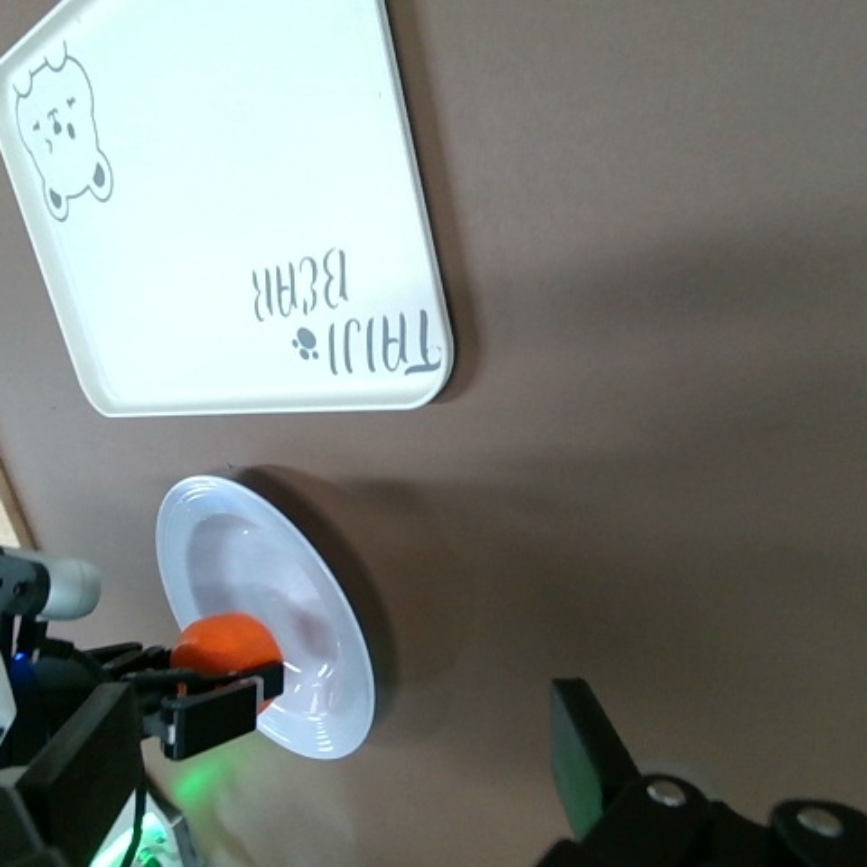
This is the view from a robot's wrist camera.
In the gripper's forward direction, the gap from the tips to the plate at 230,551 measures 0.345 metres.
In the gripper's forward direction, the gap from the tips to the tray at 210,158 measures 0.258 metres.
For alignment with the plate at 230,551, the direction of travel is left.
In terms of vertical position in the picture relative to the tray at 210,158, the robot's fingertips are further down.
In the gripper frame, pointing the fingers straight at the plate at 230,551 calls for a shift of 0.105 metres left and 0.065 metres down.
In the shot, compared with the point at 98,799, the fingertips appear higher.
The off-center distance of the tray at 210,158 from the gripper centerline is 0.091 metres left.
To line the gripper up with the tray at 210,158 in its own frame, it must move 0.190 metres up.
